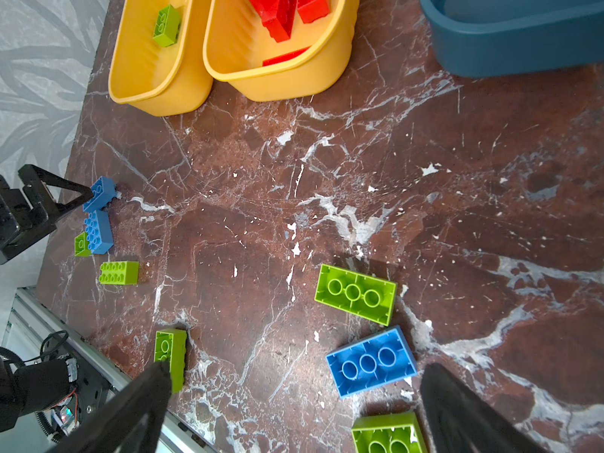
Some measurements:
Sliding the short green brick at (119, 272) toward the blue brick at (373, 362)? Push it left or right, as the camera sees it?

Right.

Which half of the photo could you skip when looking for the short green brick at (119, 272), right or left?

Right.

